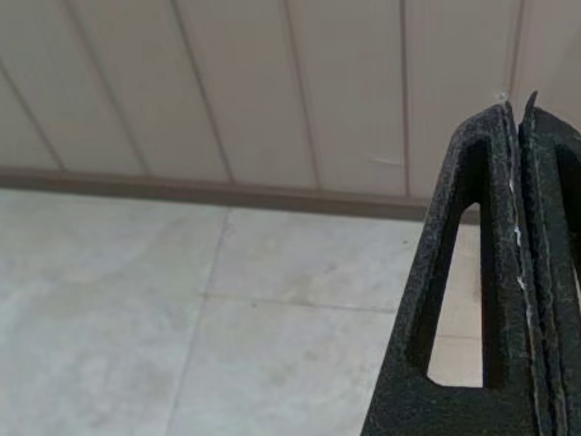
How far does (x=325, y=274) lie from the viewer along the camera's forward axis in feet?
3.503

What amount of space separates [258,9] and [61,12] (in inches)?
8.25

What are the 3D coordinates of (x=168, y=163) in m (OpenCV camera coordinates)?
(-0.150, -0.071, 1.112)

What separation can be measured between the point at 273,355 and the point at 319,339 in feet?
0.188

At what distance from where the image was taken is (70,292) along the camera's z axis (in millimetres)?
1118

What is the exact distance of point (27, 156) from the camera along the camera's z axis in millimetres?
1155

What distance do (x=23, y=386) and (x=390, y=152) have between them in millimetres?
521

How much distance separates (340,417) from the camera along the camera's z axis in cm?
97.6

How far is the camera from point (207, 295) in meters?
1.080

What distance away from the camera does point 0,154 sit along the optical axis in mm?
1166

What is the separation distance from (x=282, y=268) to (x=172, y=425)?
227 millimetres

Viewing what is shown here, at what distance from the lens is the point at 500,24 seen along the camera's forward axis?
0.783 metres

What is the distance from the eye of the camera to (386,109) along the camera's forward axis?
3.053 ft

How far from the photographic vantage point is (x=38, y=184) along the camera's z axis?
120.3 centimetres

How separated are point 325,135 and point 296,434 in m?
0.348

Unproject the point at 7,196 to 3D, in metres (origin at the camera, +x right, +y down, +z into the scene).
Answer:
(-0.375, -0.031, 1.207)

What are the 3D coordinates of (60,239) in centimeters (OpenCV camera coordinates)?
(-29.3, 2.6, 115.9)

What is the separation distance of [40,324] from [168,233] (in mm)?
188
